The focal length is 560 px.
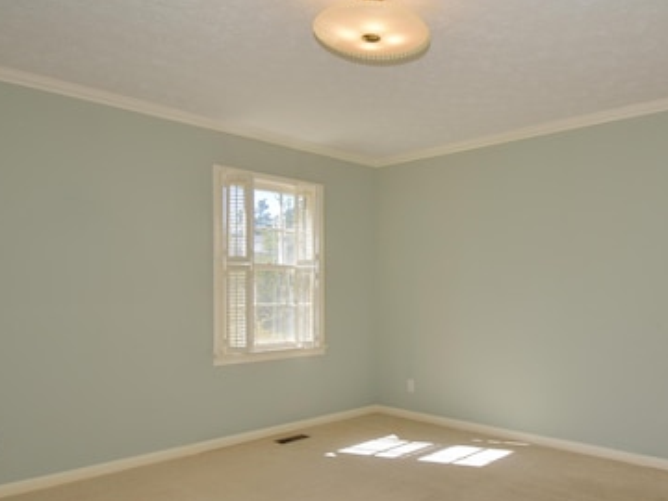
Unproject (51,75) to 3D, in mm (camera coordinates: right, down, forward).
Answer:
(-1714, -1068, 3890)

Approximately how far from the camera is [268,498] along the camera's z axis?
11.0 feet

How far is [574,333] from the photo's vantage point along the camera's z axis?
408 centimetres

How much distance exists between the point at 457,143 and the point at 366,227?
1308 mm

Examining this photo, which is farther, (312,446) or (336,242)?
(336,242)

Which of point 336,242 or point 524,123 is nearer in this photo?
point 524,123

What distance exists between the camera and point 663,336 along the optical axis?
141 inches

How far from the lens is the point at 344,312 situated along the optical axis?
5519mm

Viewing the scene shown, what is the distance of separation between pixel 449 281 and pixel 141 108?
9.33ft

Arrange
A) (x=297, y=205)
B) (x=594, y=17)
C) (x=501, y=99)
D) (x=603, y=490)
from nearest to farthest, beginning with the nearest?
(x=594, y=17)
(x=603, y=490)
(x=501, y=99)
(x=297, y=205)

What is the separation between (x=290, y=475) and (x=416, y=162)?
3.16 meters

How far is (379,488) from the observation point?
3.42 m

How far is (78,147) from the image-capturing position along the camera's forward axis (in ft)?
13.5

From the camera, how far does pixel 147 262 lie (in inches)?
171

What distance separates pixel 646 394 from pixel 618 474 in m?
0.61

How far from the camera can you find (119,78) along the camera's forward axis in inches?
153

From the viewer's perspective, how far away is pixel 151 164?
4.42m

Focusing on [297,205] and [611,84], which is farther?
[297,205]

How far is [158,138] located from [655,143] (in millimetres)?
3625

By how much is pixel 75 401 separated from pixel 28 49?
217 cm

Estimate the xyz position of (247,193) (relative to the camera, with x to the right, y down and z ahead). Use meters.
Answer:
(-0.68, -0.45, 4.82)

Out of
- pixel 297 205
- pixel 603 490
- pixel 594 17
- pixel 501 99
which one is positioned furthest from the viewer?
pixel 297 205

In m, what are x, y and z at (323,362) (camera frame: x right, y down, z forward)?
(-0.07, 1.08, 5.31)
